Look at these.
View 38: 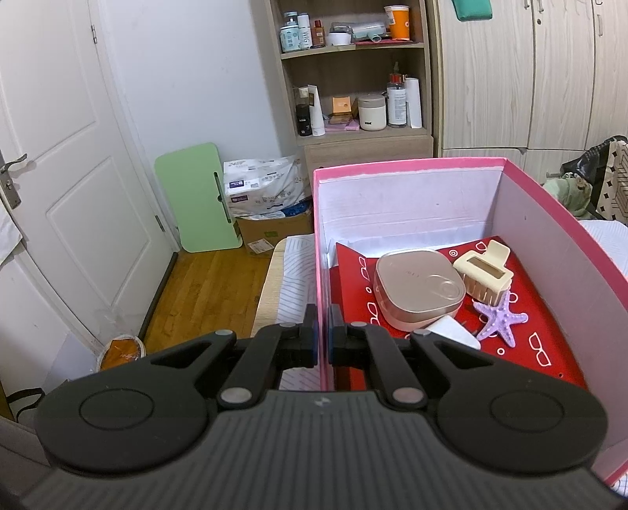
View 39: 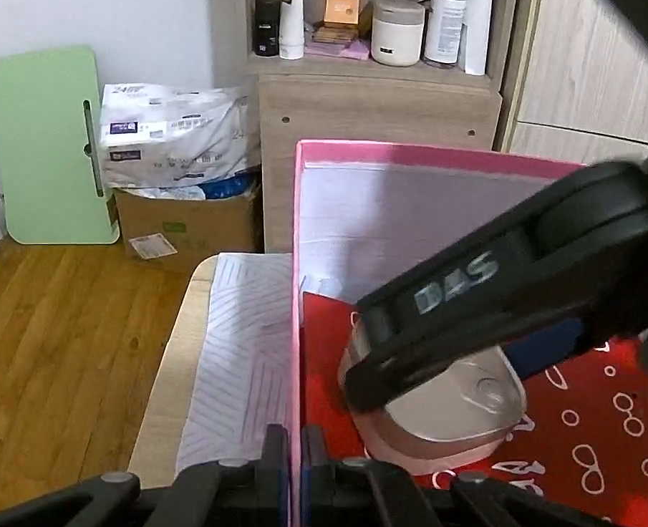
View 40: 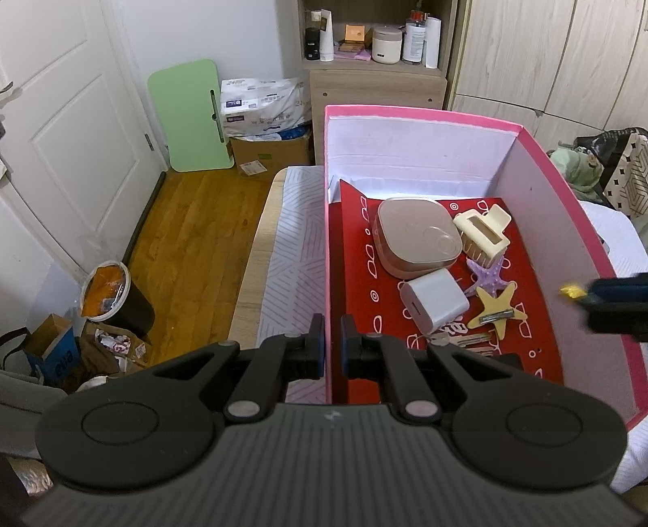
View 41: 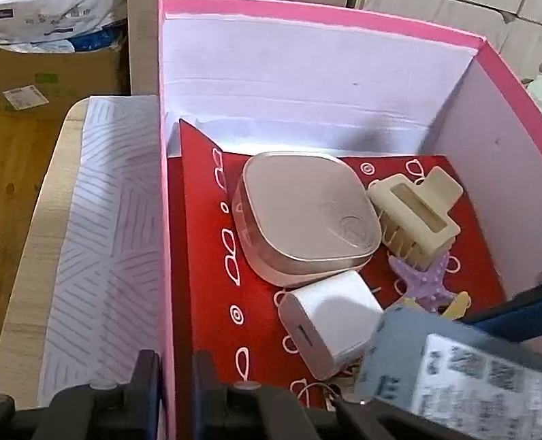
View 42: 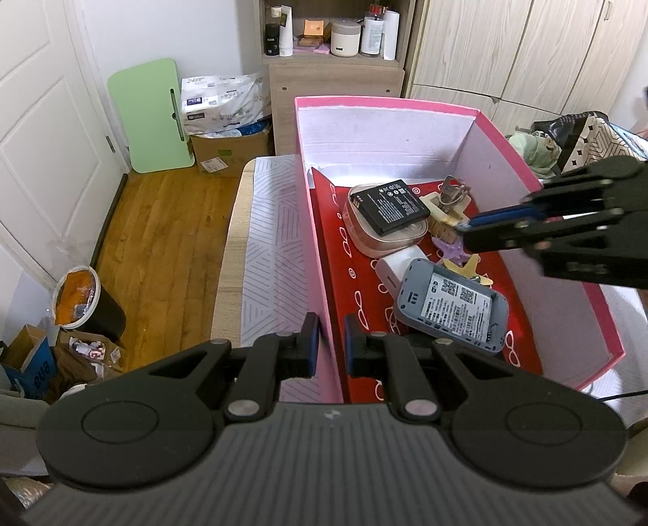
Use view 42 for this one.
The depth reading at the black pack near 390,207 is 11 inches.
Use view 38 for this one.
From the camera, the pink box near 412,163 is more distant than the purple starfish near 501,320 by 2 inches.
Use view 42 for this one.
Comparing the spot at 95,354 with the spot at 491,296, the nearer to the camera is the spot at 491,296.
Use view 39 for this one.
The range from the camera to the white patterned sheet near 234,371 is 11 inches.
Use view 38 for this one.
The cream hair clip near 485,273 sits 9 inches from the camera.
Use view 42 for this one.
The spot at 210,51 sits 41 inches from the camera.
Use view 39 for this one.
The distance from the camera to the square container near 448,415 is 8 inches.
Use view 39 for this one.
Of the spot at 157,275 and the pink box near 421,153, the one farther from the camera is the spot at 157,275.
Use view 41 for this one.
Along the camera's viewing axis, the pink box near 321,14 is 11 inches out.
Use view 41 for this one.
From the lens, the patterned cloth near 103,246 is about 11 inches away.
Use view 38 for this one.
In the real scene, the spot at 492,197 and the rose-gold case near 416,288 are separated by 6 inches, point to point.
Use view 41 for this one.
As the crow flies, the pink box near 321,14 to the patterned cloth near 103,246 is 7 inches.
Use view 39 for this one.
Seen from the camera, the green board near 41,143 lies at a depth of 52 inches.
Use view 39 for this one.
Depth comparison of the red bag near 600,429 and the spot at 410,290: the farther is the red bag near 600,429.
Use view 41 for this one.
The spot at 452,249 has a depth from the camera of 12 inches.
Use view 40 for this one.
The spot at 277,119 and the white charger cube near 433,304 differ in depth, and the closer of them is the white charger cube near 433,304.
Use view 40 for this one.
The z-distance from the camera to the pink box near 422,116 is 10 inches.
